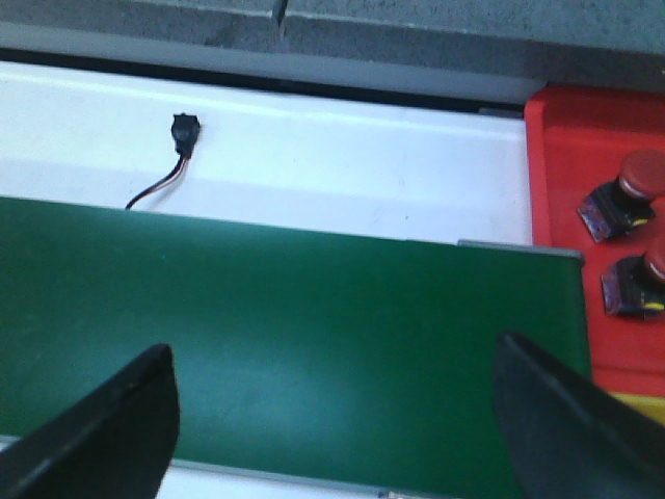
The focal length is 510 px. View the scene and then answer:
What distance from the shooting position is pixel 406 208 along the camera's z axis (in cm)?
41.3

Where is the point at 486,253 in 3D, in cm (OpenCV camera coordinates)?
(9.8, 1.0, 31.9)

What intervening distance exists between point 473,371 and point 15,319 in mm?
266

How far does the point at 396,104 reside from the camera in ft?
1.52

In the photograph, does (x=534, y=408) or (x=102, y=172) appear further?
(x=102, y=172)

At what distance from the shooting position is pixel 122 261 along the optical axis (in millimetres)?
318

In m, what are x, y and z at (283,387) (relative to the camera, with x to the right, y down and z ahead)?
(-0.026, 0.083, 0.285)

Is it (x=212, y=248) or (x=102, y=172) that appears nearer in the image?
(x=212, y=248)

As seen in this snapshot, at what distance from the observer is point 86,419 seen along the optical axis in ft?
0.27

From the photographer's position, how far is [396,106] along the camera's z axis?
463 millimetres

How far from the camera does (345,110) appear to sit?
0.46 metres

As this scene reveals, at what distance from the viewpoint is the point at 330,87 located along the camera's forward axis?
0.47 m

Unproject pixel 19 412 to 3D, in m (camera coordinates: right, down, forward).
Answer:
(-0.168, 0.095, 0.279)

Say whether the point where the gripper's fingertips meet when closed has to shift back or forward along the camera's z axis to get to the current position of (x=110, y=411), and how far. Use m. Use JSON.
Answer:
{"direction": "back", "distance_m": 0.032}

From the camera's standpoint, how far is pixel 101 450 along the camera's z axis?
0.08 metres

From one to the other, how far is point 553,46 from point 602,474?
0.36m

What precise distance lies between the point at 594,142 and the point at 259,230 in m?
0.30

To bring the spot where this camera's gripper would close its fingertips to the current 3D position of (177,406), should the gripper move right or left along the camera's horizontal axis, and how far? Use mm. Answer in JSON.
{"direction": "left", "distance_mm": 36}

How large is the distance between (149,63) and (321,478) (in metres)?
0.39

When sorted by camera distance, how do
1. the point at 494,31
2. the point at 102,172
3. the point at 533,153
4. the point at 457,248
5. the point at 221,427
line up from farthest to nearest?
the point at 102,172 > the point at 533,153 > the point at 494,31 > the point at 457,248 > the point at 221,427

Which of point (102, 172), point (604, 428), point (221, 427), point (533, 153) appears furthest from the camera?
point (102, 172)

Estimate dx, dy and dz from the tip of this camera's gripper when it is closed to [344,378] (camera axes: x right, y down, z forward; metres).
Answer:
(0.005, 0.047, 0.170)

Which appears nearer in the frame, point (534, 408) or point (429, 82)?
point (534, 408)

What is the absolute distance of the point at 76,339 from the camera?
297mm

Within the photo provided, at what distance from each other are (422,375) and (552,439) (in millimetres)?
203

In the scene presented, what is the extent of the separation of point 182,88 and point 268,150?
10.8cm

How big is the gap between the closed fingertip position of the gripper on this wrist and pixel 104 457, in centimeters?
5.2
